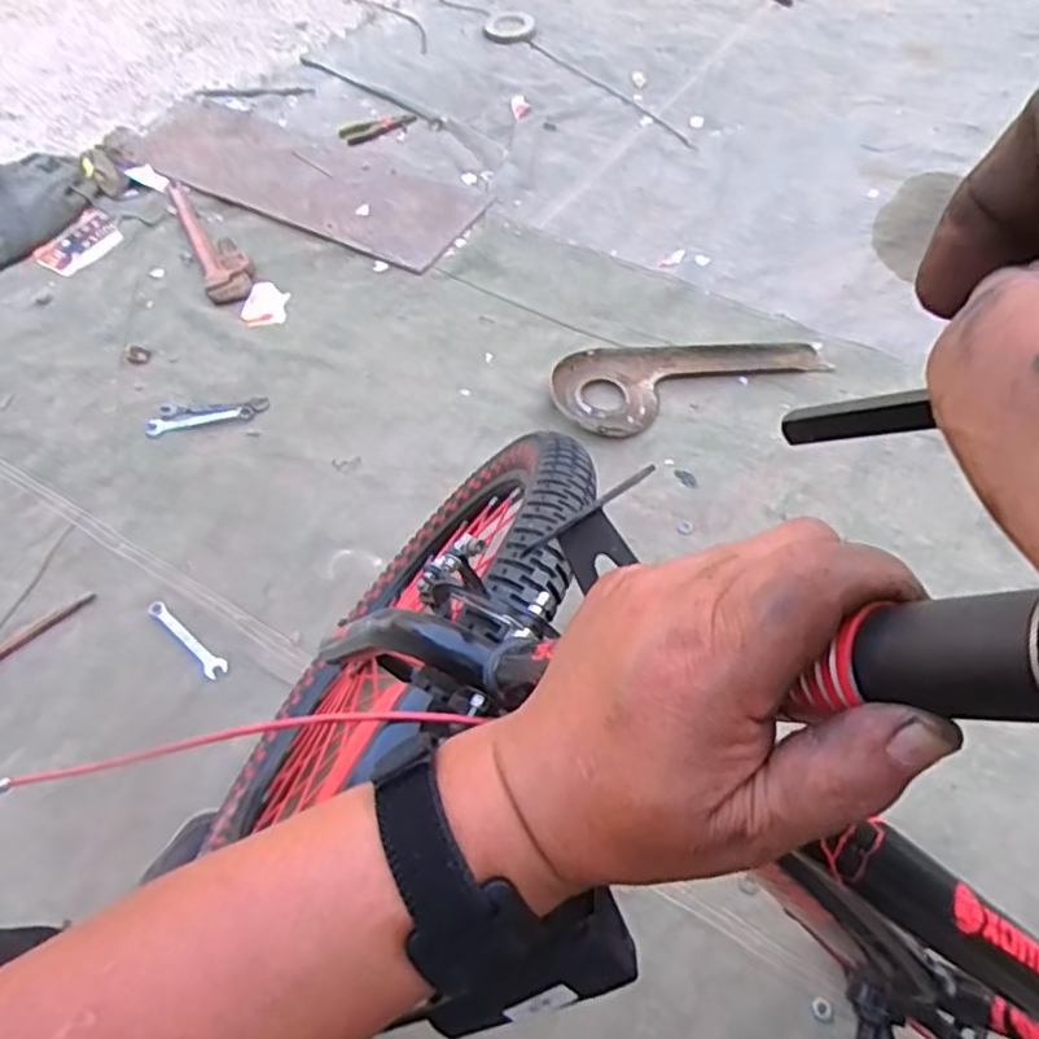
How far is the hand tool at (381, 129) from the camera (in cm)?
150.0
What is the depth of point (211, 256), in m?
1.289
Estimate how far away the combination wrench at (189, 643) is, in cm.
95.1
